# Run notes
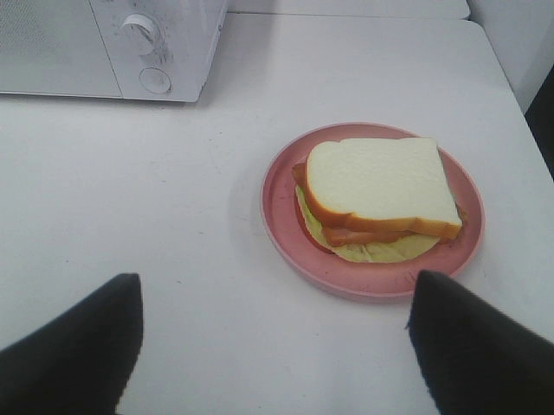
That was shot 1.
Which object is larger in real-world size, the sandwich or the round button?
the sandwich
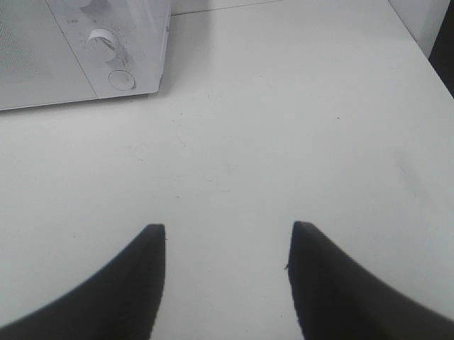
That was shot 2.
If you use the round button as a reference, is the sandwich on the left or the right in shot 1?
right
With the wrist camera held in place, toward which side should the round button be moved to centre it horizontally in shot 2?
right
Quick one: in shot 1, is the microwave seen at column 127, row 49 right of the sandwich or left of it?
left
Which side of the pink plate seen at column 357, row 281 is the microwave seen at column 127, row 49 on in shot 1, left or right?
left
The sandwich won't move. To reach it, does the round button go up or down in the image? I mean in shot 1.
down
